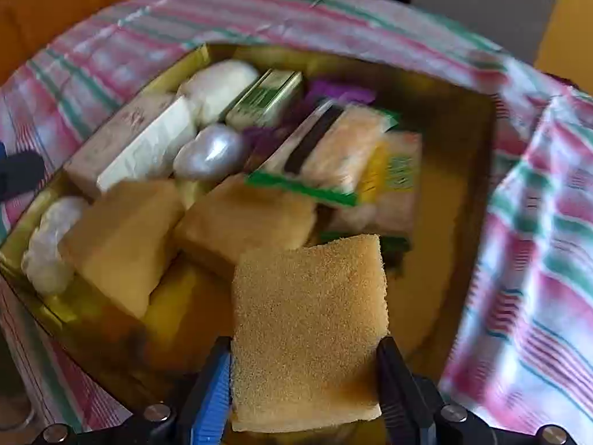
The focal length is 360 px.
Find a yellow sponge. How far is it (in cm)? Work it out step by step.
Position in the image: (310, 309)
Edge pixels: (310, 247), (310, 429)
Size in pixels = 429 - 247 = 182 px
Actual size ≈ 6.4 cm
Distance = focal length · actual size / size in pixels = 360 · 6.4 / 182 = 12.7 cm
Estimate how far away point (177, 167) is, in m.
0.229
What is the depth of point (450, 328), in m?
0.150
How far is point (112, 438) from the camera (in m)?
0.069
